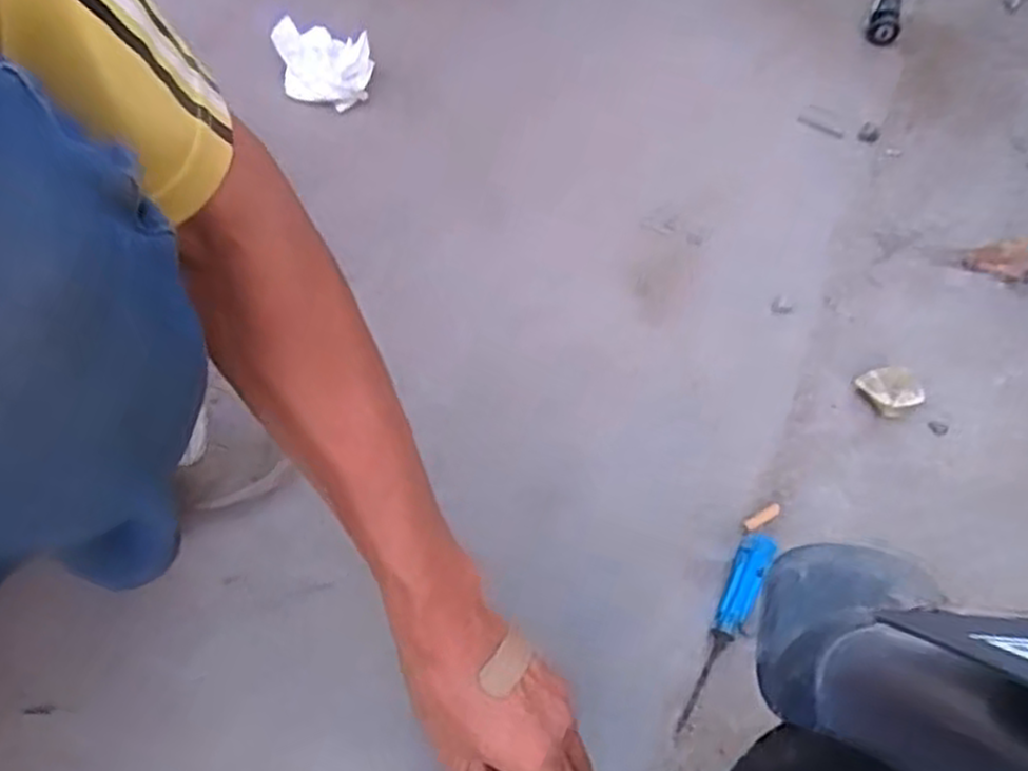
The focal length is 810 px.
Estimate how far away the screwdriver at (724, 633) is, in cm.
56.2
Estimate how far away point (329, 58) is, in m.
0.722
